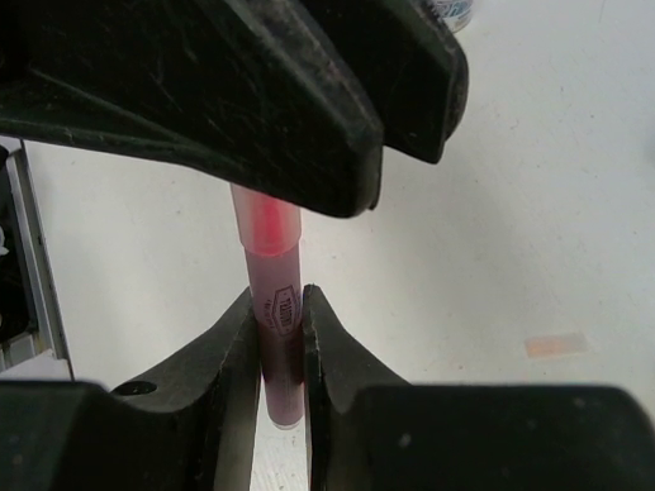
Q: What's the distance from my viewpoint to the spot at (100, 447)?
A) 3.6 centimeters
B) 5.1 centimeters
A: A
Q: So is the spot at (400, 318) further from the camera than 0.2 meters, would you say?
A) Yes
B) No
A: A
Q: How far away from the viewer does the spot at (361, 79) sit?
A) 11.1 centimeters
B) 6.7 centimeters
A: B
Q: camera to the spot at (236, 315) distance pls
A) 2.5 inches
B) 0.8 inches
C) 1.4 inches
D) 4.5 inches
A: D
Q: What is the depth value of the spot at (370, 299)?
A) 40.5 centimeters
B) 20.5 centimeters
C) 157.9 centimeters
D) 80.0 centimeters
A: A
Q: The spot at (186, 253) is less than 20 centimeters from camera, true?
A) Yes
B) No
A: B
